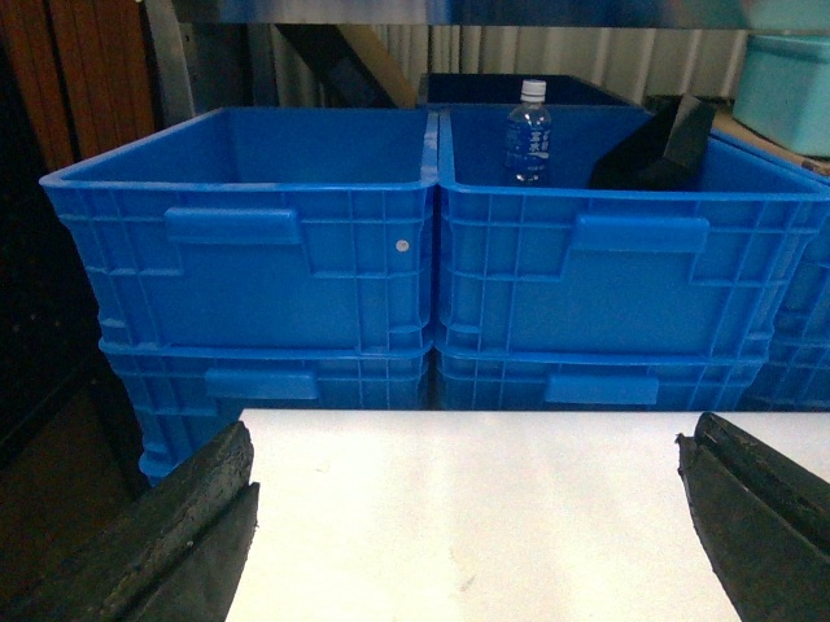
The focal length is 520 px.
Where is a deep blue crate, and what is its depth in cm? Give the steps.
Location: (247, 227)
Edge pixels: (67, 225), (431, 232)
Span in pixels = √((431 − 67)² + (232 − 225)²) = 364 px
Real span ≈ 29.6 cm
Depth = focal length × real span / span in pixels = 520 × 29.6 / 364 = 42.3 cm
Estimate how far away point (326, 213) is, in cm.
40.4
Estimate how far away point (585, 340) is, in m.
0.473
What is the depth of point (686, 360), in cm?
47.8
